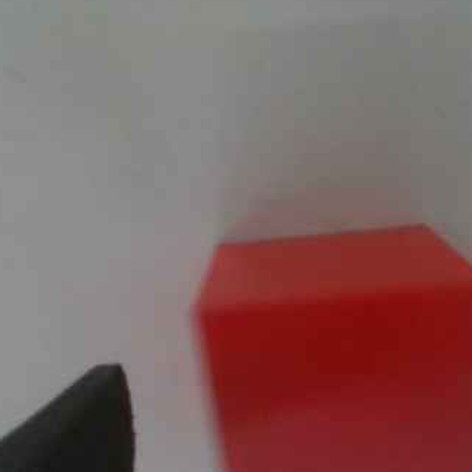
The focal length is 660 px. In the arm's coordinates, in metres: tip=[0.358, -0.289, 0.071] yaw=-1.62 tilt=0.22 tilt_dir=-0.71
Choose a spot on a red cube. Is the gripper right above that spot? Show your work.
Red cube: at (347, 364)
Going straight down, the gripper lands at: (337, 407)
Error right in the picture ≈ 0.003 m
Error up in the picture ≈ 0.008 m
Picture right, in the arm's axes = (cos(yaw), sin(yaw)) = (cos(-1.62), sin(-1.62)) = (-0.049, -0.999)
Picture up, in the arm's axes = (-sin(yaw), cos(yaw)) = (0.999, -0.049)
Move = error right × picture right + error up × picture up = 0.003 × (-0.049, -0.999) + 0.008 × (0.999, -0.049) = (0.008, -0.003) m
Goal = tip + move = (0.358, -0.289) + (0.008, -0.003) = (0.366, -0.292) m
Distance to move = √(0.008² + (-0.003)²) = 0.009 m
Lined up (within 0.02 m)? 0.009 < 0.02, so yes
